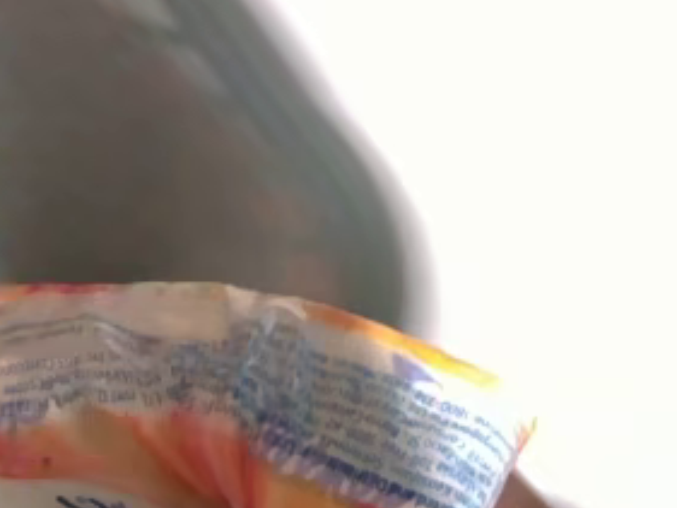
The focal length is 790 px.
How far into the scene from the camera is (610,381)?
61.8 cm

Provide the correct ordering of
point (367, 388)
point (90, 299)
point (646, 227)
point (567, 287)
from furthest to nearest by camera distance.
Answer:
point (567, 287) > point (646, 227) > point (90, 299) > point (367, 388)

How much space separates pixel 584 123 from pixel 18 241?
0.37 meters

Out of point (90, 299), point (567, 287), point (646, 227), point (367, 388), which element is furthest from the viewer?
point (567, 287)

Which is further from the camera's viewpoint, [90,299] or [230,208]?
[230,208]

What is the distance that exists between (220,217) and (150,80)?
7.3 centimetres

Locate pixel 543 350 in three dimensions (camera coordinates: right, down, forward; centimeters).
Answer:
(16.5, 7.8, 63.0)

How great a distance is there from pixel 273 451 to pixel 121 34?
332 mm

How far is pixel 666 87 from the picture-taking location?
499mm

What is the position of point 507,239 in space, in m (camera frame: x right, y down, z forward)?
(0.128, -0.011, 0.595)

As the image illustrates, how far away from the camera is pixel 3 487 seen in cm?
10.5

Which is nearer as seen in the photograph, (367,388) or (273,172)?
(367,388)

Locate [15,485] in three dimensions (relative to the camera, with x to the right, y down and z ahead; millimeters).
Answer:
(-44, 31, 105)

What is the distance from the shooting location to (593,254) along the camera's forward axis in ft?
1.87

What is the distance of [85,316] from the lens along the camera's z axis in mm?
102

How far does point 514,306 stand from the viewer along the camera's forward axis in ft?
2.04

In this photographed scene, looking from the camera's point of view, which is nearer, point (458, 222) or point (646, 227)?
point (646, 227)

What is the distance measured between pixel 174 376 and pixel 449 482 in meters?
0.03

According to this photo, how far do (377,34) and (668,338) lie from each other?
1.014 ft

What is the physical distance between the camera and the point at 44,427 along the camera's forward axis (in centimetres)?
9.6

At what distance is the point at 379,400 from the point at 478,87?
49.9 cm

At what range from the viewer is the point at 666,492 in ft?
2.12

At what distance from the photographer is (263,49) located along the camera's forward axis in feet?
1.18
